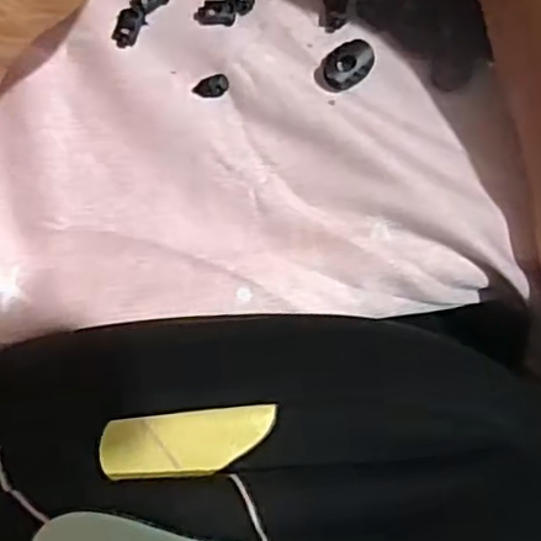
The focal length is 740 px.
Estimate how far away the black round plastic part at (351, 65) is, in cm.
31.5
